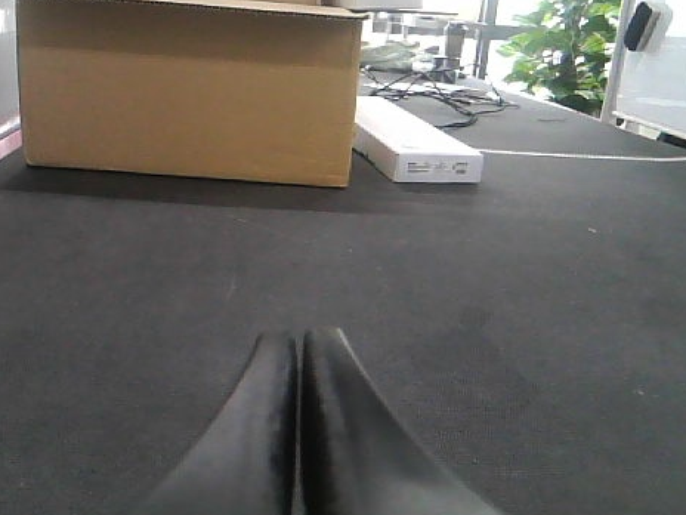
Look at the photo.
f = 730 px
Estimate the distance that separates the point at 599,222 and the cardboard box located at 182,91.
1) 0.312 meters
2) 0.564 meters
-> 2) 0.564 meters
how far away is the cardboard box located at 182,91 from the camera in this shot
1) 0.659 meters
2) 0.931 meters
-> 2) 0.931 meters
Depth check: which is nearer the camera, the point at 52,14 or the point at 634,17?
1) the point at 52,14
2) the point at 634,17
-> 1) the point at 52,14
